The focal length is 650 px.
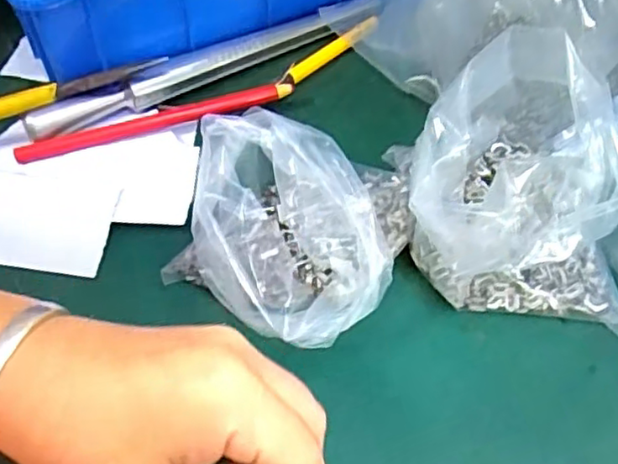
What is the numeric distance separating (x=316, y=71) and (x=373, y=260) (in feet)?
0.581

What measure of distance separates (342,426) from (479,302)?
9.0cm

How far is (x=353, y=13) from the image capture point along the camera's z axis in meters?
0.432

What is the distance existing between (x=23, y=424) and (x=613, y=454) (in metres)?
0.235

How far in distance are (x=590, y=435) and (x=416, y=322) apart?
0.087 metres

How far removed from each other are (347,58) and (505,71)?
0.132 metres

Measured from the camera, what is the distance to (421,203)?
287 millimetres

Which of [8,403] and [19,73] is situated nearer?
[8,403]

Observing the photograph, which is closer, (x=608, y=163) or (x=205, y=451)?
(x=205, y=451)

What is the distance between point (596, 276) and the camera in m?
0.319

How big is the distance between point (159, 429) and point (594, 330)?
0.698ft

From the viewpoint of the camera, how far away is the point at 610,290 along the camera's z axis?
0.319m

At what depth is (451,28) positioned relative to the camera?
0.330m

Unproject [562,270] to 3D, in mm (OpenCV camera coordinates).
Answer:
(120, 18, 316)

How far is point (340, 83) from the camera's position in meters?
0.408

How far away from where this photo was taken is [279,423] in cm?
21.2

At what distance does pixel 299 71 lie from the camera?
1.315 ft

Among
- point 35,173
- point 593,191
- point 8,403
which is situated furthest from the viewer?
point 35,173

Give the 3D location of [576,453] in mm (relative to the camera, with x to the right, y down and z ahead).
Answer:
(113, 93, 281)

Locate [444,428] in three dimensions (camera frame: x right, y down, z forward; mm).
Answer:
(59, 85, 287)

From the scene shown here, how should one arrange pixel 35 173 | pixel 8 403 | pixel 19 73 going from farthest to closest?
1. pixel 19 73
2. pixel 35 173
3. pixel 8 403

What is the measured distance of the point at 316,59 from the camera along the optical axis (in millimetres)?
412

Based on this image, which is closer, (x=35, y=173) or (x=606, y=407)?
(x=606, y=407)
